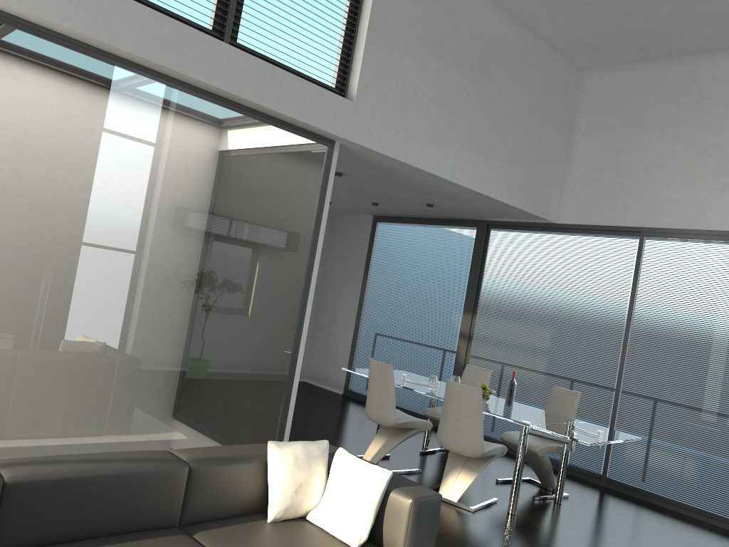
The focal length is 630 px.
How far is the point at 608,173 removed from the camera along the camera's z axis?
6.91 metres

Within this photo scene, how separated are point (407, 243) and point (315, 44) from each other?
4.36 m

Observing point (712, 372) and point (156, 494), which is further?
point (712, 372)

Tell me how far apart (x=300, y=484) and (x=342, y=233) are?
6973 mm

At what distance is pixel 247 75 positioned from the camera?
4.28m

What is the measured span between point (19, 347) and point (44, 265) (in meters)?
0.49

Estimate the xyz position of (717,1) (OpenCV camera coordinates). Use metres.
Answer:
(3.02, -2.32, 5.40)

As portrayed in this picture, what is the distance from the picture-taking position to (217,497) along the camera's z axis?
9.60ft

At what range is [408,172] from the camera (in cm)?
583

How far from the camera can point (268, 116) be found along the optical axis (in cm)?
460

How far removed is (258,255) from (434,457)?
309 cm

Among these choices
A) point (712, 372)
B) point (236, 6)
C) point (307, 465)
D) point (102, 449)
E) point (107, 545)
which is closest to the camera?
point (107, 545)

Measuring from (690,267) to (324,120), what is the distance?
3917mm

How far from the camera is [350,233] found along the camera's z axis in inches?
383

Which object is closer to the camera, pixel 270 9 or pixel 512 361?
pixel 270 9

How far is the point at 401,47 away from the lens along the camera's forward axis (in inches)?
207

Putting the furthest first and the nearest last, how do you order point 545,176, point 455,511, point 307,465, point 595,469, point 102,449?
point 545,176 > point 595,469 > point 455,511 > point 102,449 > point 307,465

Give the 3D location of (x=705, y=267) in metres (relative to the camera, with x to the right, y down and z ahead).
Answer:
(3.29, -0.06, 6.09)

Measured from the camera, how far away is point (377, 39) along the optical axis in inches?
200

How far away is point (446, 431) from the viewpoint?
5.12 metres

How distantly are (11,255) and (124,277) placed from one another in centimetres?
66

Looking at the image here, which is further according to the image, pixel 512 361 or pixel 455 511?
pixel 512 361

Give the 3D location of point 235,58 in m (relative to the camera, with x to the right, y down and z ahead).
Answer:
(-0.86, -1.43, 4.20)
